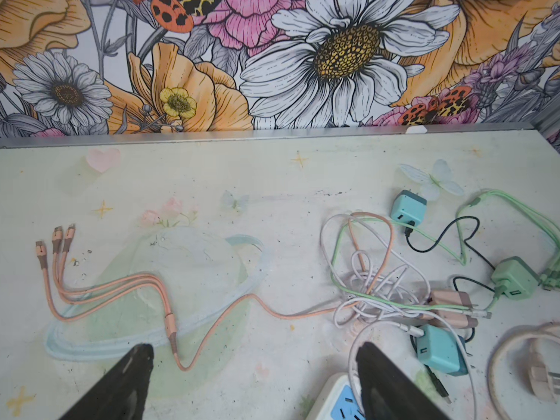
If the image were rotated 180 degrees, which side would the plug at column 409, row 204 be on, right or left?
left
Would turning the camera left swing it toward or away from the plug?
away from
